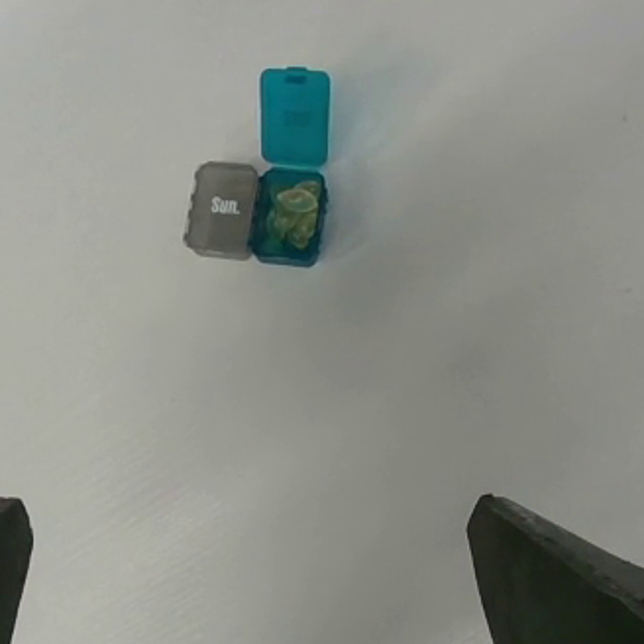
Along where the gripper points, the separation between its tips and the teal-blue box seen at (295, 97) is 0.21 metres.
